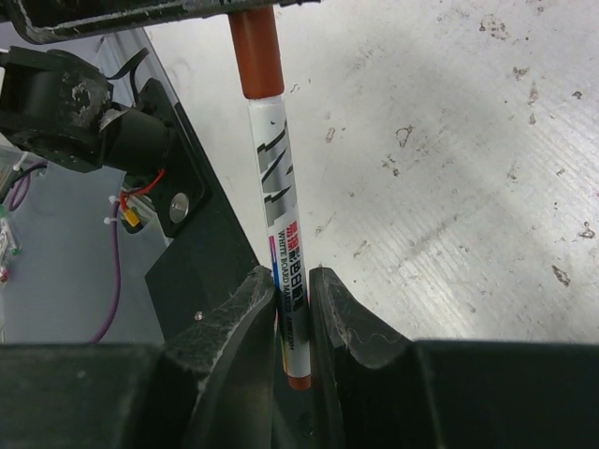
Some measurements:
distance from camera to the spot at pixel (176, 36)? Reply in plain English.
The scene depth at the spot at pixel (176, 36) is 47.4 centimetres.
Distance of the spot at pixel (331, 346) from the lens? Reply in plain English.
From the lens, the spot at pixel (331, 346) is about 7.5 centimetres away.
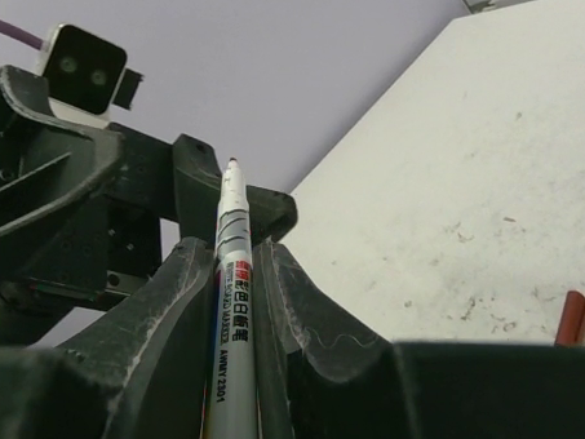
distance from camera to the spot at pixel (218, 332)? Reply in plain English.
The scene depth at the spot at pixel (218, 332) is 11.0 centimetres.
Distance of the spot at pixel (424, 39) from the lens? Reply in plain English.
From the lens, the spot at pixel (424, 39) is about 91.0 centimetres away.
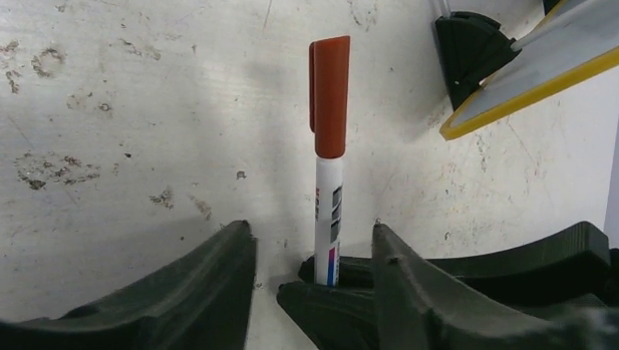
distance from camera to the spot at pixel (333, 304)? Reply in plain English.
The scene depth at the spot at pixel (333, 304) is 17.0 centimetres.
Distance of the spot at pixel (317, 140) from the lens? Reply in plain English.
From the lens, the spot at pixel (317, 140) is about 15.2 centimetres away.
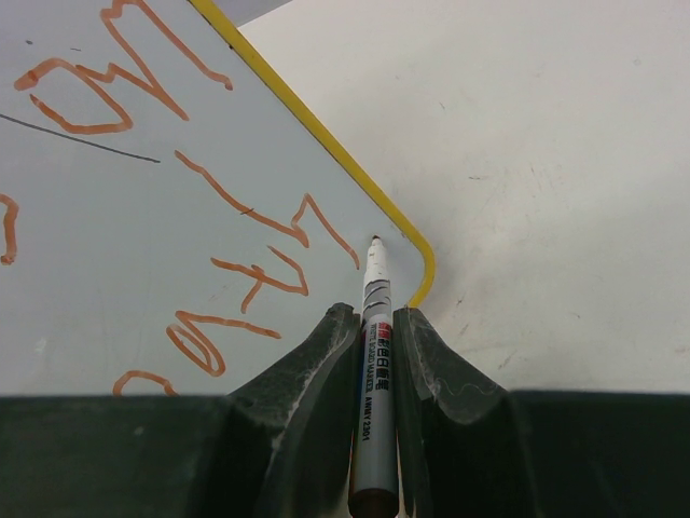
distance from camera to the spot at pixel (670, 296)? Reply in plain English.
The scene depth at the spot at pixel (670, 296) is 20.3 centimetres.
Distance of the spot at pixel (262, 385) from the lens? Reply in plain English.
From the lens, the spot at pixel (262, 385) is about 8.4 centimetres away.
